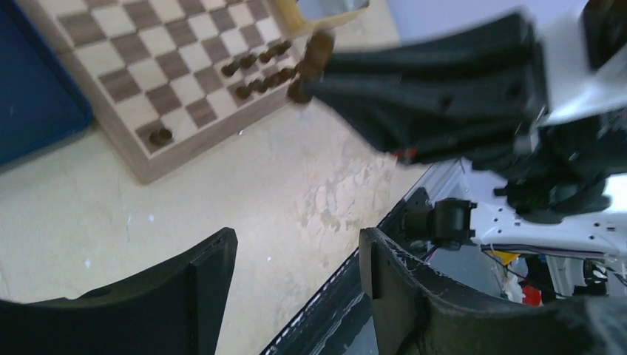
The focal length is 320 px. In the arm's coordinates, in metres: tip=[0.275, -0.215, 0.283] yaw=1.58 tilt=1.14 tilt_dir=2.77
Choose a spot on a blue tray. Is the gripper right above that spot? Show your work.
Blue tray: pixel (46, 115)
Where the gripper would land: (155, 234)
Gap right in the image ≈ -0.108 m
Gap up in the image ≈ 0.111 m
Image right, in the arm's axes = (cos(yaw), sin(yaw)) = (cos(1.58), sin(1.58)) = (-0.009, 1.000)
Image up, in the arm's axes = (-sin(yaw), cos(yaw)) = (-1.000, -0.009)
Move = gap right * image right + gap up * image up = -0.108 * (-0.009, 1.000) + 0.111 * (-1.000, -0.009) = (-0.110, -0.109) m
New position = tip + move = (0.275, -0.215) + (-0.110, -0.109) = (0.165, -0.324) m
Distance to move = sqrt((-0.110)^2 + (-0.109)^2) = 0.155 m
Lined up (within 0.02 m)? 0.155 >= 0.02, so no
